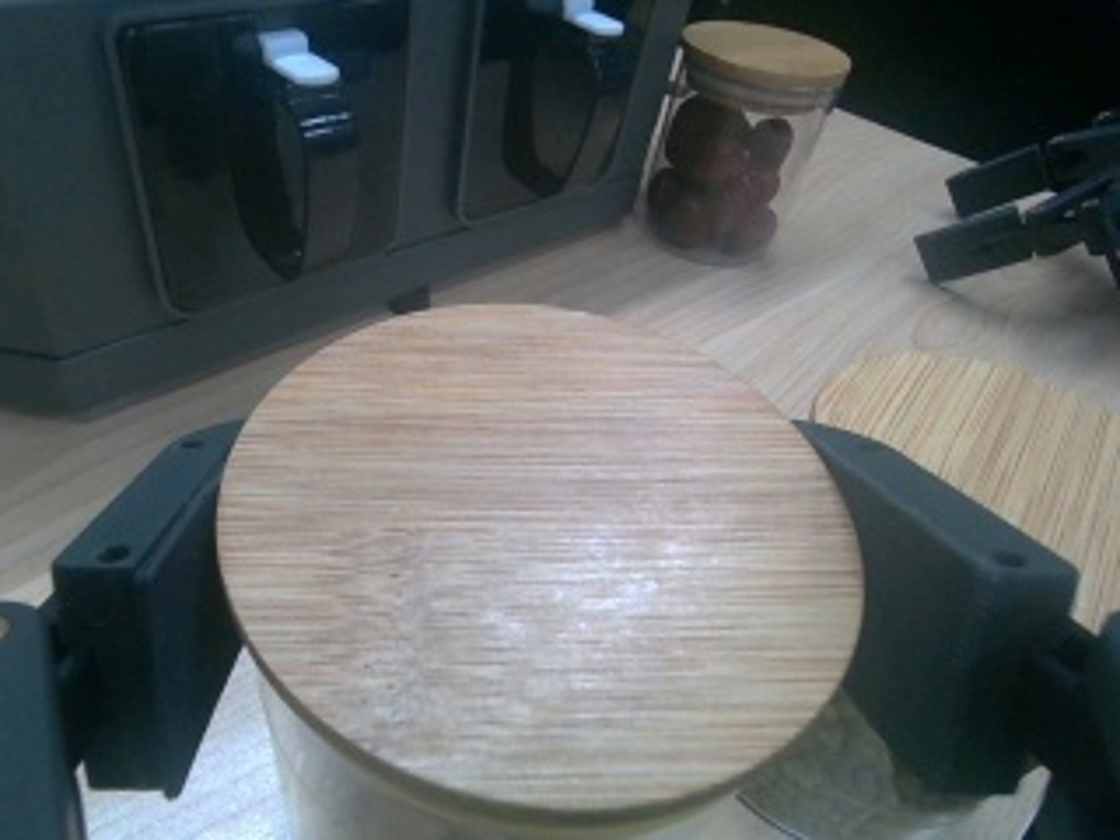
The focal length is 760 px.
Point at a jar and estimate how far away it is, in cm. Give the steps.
Pixel: (757, 85)
Edge pixels: (663, 125), (802, 161)
Span in the image = √((802 - 663)² + (161 - 125)²) = 144 px
Physical span ≈ 4.6 cm
Distance = focal length · physical span / span in the image = 760 · 4.6 / 144 = 24.3 cm
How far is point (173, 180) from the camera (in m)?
0.147
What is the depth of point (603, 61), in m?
0.185
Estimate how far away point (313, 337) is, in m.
0.208
